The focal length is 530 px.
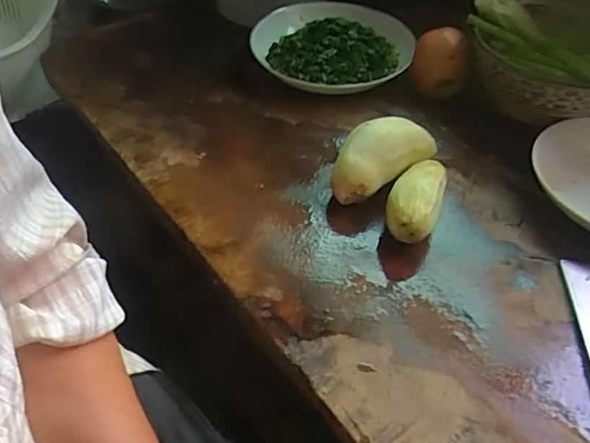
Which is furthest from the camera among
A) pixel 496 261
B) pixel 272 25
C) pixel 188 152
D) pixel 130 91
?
pixel 272 25

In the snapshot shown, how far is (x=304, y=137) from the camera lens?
1.956ft

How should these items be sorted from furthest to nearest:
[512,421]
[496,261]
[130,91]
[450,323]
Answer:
[130,91], [496,261], [450,323], [512,421]

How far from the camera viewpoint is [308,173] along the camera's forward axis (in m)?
0.555

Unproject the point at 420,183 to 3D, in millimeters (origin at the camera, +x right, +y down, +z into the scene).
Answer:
(110, -34, 466)

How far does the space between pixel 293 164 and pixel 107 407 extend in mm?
319

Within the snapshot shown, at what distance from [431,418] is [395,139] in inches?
9.57

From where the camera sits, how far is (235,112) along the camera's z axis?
24.29 inches

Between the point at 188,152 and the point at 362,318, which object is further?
the point at 188,152

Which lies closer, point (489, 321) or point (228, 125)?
point (489, 321)

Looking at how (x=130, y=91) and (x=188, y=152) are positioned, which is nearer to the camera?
(x=188, y=152)

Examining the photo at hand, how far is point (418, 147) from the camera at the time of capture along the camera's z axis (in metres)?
0.512

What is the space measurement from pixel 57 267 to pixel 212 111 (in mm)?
346

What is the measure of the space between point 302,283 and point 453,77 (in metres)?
0.325

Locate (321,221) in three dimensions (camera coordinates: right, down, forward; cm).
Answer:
(2.5, 0.0, 50.3)

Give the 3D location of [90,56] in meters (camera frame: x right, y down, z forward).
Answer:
(-0.290, -0.235, 0.725)

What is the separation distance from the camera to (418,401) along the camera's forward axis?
0.381 m

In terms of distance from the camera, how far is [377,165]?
0.484m

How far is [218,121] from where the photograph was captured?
1.980 ft

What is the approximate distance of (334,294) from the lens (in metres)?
0.438

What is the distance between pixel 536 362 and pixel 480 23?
1.256 feet

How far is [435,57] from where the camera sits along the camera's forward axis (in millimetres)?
625

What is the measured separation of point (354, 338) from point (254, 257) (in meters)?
0.112
